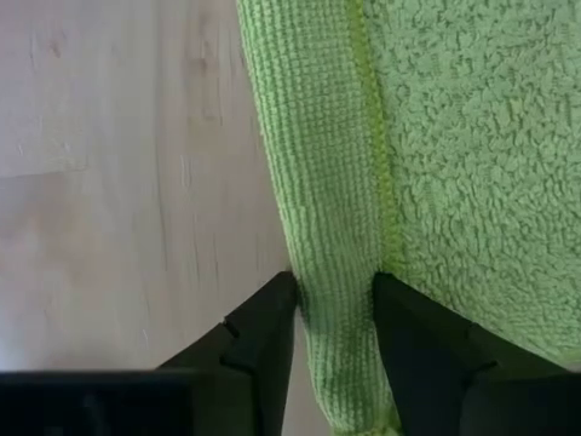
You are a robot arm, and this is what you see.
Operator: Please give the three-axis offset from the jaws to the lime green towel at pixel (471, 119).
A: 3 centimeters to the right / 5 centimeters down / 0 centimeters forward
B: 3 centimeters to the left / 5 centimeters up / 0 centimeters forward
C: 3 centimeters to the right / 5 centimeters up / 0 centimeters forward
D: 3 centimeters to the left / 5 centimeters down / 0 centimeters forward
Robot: C
